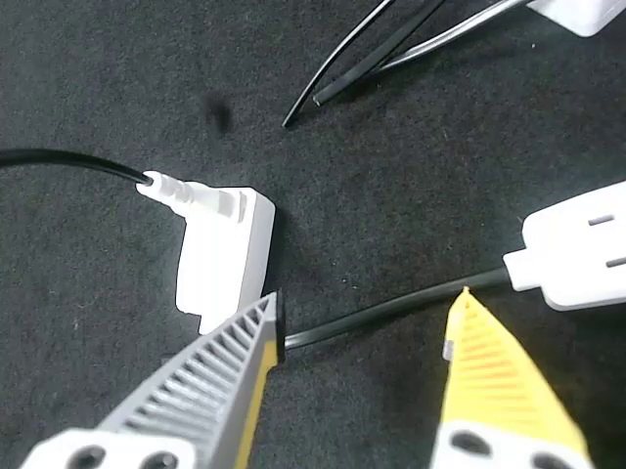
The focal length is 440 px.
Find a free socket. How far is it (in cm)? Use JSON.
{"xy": [582, 256], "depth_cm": 11.9}
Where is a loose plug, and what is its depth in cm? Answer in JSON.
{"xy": [220, 258], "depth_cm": 16.1}
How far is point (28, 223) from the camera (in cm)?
23.2
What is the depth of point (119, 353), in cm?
18.9
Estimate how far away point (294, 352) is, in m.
0.160
